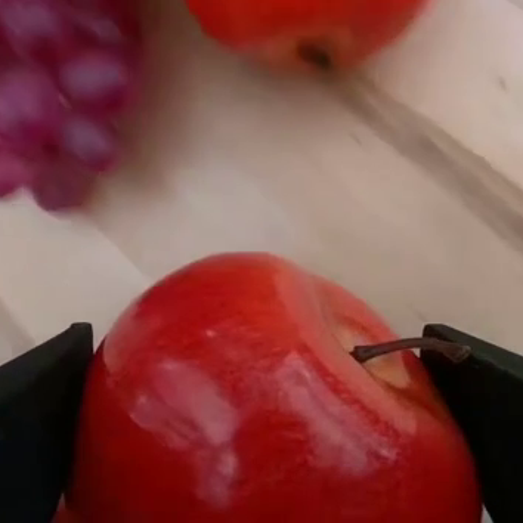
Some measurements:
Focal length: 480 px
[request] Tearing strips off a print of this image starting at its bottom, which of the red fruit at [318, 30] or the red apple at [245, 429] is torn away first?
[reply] The red apple
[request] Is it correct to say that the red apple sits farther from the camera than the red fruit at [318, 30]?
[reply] No
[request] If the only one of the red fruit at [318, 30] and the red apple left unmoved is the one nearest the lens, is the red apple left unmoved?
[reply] Yes
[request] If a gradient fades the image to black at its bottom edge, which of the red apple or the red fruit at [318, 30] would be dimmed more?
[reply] The red apple
